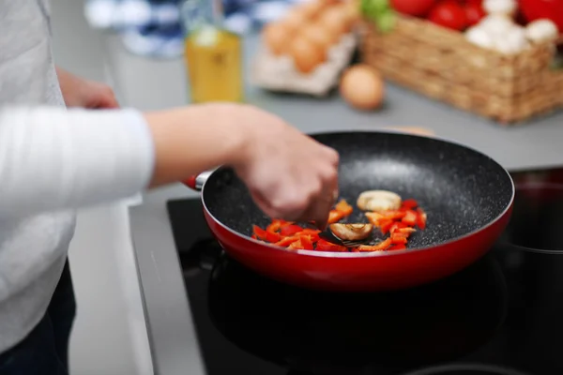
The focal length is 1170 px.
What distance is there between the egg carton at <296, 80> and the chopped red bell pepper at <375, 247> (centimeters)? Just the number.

47.7

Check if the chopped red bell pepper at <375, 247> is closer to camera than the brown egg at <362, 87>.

yep

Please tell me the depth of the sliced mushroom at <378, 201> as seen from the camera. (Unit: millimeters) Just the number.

1084

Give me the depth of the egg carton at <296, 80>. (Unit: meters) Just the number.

1.424

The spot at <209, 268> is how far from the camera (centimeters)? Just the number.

101.3

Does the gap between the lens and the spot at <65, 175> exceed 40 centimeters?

yep

